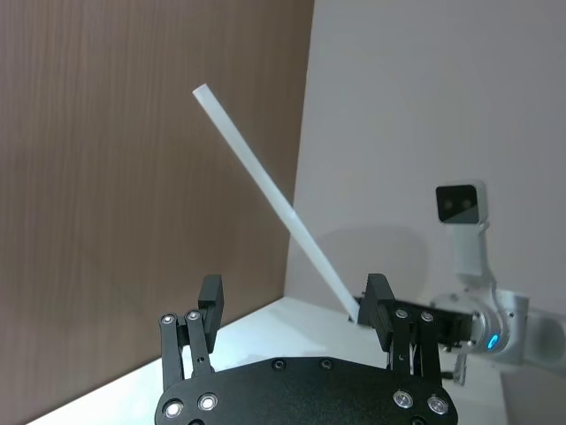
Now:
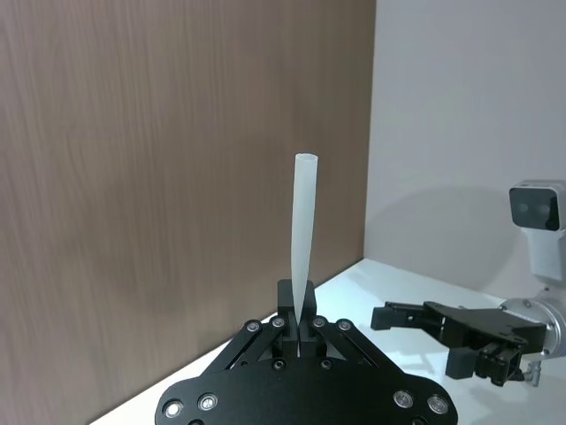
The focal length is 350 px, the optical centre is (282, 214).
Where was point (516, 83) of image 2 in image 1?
[424, 134]
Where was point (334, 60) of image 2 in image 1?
[270, 93]
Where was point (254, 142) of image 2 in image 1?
[185, 149]
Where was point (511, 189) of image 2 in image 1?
[437, 188]
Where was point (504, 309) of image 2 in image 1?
[434, 305]
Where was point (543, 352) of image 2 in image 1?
[470, 342]
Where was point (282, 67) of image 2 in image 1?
[221, 84]
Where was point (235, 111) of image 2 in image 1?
[170, 112]
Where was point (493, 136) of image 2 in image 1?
[405, 179]
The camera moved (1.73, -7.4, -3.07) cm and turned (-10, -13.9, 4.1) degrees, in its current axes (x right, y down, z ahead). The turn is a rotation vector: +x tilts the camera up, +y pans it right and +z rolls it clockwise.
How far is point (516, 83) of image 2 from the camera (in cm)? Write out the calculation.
Match in image 1: (424, 134)
Lens distortion: small
Without the rotation = (424, 134) rotated by (10, 13.9, -4.1) degrees = (540, 32)
Disparity in y = 32 - 83 = -51 px
Pixels from centre = 32 - 214 = -182 px
Depth = (focal length * move down - pixels from centre * move ahead) / disparity = (350 * (-7.4) - (-182) * (-3.07)) / (-51) = (-2590 - 558.74) / (-51) = -3148.74 / (-51) = 61.7 cm
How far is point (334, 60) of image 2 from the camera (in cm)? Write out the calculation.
Match in image 1: (270, 93)
Lens distortion: small
Without the rotation = (270, 93) rotated by (10, 13.9, -4.1) degrees = (347, 14)
Disparity in y = 14 - 60 = -46 px
Pixels from centre = 14 - 214 = -200 px
Depth = (focal length * move down - pixels from centre * move ahead) / disparity = (350 * (-7.4) - (-200) * (-3.07)) / (-46) = (-2590 - 614) / (-46) = -3204 / (-46) = 69.7 cm
